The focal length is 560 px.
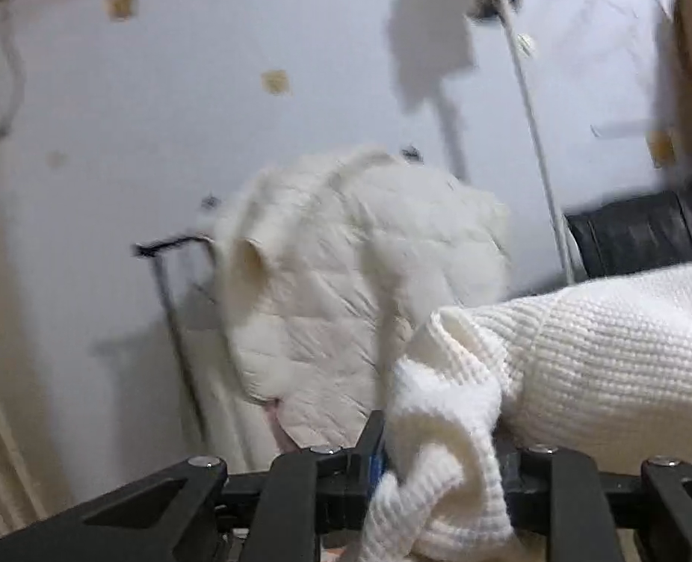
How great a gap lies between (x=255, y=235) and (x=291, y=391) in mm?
297

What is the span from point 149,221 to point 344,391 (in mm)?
725

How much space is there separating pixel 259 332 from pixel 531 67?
889mm

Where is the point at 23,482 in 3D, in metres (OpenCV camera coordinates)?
(-0.765, 0.441, 1.080)

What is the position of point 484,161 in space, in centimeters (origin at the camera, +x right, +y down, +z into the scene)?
(32.2, -28.7, 127.8)

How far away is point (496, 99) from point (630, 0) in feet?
1.56

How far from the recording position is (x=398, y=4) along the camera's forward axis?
4.132 feet

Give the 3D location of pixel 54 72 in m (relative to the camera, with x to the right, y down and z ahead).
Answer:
(-0.844, -0.590, 1.361)

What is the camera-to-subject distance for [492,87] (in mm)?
1258

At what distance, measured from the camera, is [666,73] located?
3.928ft

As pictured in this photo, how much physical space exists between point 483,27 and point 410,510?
1.36 m

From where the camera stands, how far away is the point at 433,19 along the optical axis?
125.5 cm

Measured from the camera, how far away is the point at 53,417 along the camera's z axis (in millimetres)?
1326

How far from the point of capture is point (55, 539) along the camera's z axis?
0.07 meters

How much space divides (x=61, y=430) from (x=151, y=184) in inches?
27.24

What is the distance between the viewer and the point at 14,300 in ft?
4.28

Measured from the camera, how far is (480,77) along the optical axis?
4.128 feet

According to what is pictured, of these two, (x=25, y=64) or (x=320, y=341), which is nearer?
(x=320, y=341)

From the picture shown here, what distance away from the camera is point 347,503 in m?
0.10

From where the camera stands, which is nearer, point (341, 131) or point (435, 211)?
point (435, 211)
